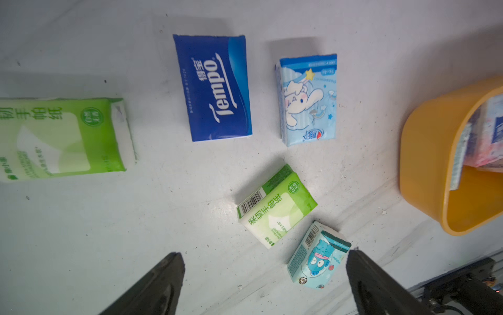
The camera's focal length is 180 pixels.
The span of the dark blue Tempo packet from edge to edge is 4.9 cm.
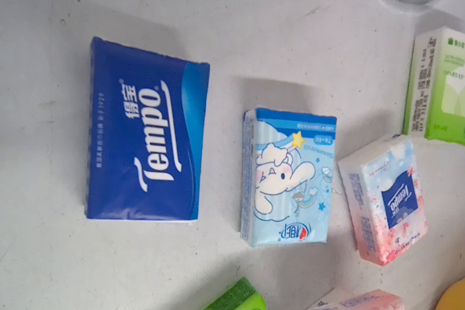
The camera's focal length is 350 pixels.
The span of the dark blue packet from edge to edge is 5.0 cm.
